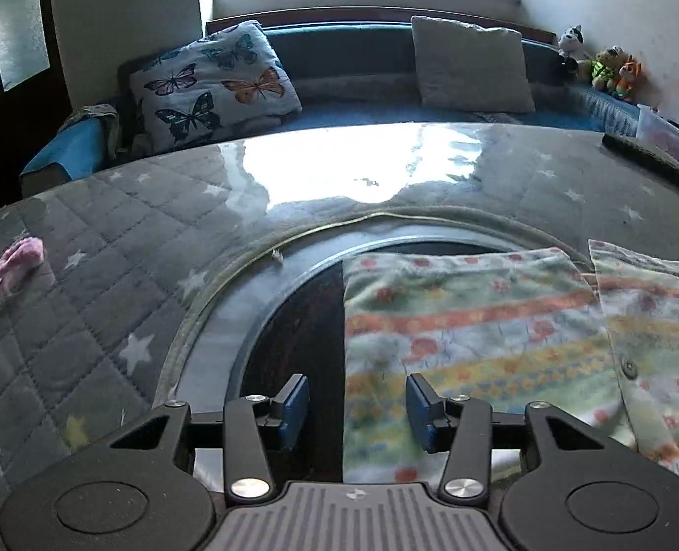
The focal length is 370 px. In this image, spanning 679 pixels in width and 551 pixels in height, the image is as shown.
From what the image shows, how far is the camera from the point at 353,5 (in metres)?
1.828

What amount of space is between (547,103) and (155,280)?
203.6 centimetres

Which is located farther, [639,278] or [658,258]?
[658,258]

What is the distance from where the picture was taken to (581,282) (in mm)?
202

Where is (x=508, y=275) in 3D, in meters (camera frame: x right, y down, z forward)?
(0.103, -0.001, 0.207)

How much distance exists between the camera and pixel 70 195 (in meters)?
0.336

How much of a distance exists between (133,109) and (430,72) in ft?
4.239

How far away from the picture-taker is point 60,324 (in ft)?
0.643

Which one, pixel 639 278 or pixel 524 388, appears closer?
pixel 524 388

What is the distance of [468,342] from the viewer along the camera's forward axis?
6.85 inches

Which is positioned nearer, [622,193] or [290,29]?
[622,193]

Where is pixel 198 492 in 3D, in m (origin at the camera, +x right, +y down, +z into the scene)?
(-0.026, 0.039, 0.055)

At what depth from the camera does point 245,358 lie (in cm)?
18.1

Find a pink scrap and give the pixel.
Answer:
(19, 258)

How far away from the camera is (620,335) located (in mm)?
168

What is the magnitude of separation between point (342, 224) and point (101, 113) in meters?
1.439

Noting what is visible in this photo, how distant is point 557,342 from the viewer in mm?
168

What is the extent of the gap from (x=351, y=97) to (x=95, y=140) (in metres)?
1.101
